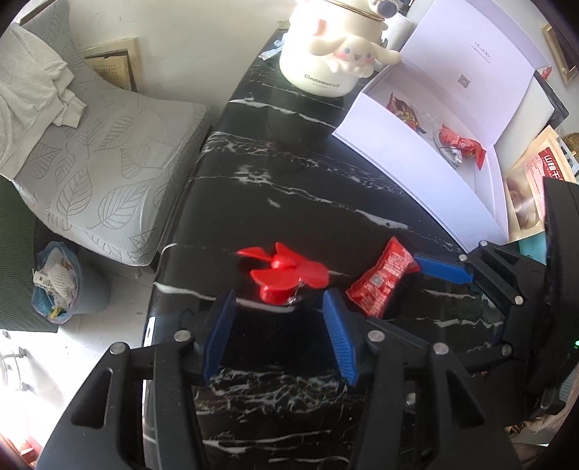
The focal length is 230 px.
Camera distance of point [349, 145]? 8.0 in
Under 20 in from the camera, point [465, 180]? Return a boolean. true
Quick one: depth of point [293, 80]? 8.0 in
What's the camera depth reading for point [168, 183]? 17.6 in
